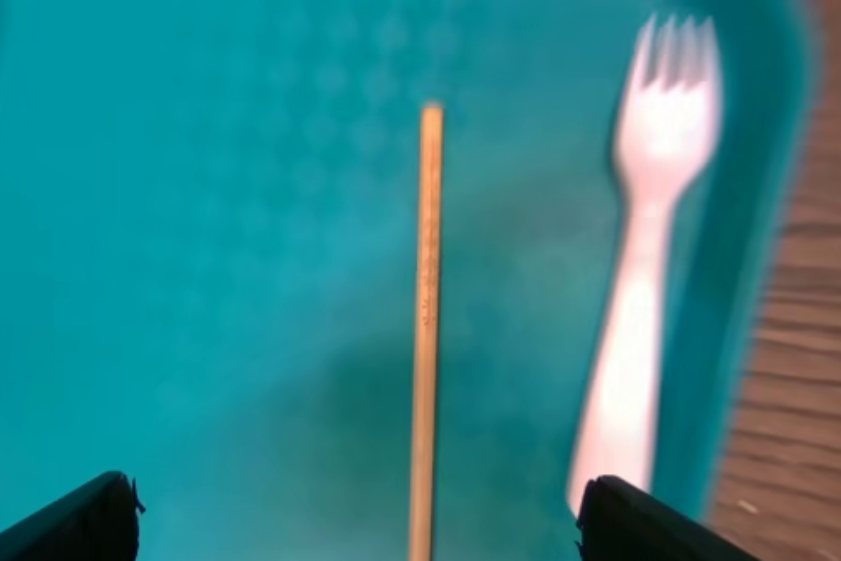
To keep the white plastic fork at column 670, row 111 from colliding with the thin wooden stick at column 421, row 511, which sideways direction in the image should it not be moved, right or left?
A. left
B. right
A. left

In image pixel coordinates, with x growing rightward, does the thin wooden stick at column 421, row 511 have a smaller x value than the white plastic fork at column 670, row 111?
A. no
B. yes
B. yes

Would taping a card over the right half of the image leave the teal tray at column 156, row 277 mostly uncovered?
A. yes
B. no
A. yes

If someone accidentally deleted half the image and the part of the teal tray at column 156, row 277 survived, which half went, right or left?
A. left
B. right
B. right

